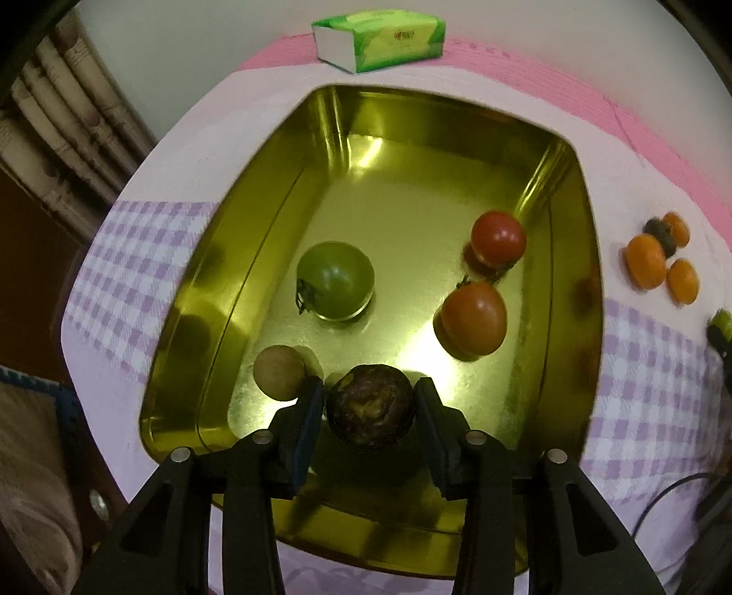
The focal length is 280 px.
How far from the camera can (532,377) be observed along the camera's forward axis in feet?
0.41

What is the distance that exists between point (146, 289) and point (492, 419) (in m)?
0.23

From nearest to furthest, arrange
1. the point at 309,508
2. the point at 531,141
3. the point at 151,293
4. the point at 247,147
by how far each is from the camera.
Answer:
the point at 309,508 < the point at 531,141 < the point at 151,293 < the point at 247,147

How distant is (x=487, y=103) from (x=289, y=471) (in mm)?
308

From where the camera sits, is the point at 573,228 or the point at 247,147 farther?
the point at 247,147

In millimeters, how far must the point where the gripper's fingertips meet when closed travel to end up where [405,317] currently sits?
38

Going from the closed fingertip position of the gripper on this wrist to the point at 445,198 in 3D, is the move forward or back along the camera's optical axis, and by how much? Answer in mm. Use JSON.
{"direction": "forward", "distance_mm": 31}

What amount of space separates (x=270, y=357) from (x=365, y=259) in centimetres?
6.0

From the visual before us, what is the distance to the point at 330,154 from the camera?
0.584 feet

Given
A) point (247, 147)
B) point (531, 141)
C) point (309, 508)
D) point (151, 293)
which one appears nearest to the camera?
point (309, 508)

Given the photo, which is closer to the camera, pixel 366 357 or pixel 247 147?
pixel 366 357

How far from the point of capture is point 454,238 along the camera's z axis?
0.501 feet

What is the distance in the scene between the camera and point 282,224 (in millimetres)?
161

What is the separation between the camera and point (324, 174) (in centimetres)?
17.2

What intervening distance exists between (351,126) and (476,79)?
0.18 metres

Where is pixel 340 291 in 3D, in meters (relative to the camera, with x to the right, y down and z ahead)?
(-0.011, -0.008, 0.118)

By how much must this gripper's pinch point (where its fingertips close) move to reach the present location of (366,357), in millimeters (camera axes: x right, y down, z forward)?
(0, -11, 5)

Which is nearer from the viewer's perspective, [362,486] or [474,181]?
[362,486]

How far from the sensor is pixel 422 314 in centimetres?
14.0

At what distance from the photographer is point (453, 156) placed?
173 mm

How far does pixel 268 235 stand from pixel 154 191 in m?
0.16

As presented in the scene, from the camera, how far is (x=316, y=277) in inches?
4.60

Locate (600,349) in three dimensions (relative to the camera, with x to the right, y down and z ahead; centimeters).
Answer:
(9.1, 1.6, 8.0)

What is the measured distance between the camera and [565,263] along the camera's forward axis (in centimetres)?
12.6

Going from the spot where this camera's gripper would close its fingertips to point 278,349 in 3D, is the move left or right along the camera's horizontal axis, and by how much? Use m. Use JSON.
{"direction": "left", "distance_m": 0.039}

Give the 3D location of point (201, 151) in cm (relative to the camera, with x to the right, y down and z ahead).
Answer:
(-15.5, -14.7, 19.8)

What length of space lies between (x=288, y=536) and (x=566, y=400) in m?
0.12
